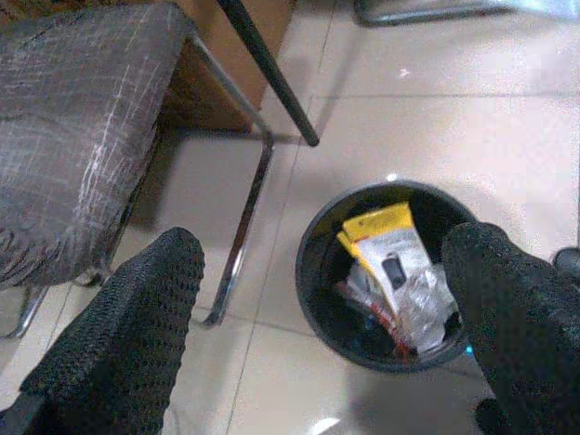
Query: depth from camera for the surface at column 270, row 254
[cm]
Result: 86.7 cm
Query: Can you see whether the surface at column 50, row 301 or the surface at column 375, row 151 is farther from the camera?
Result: the surface at column 50, row 301
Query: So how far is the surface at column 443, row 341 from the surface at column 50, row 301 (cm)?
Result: 101.9 cm
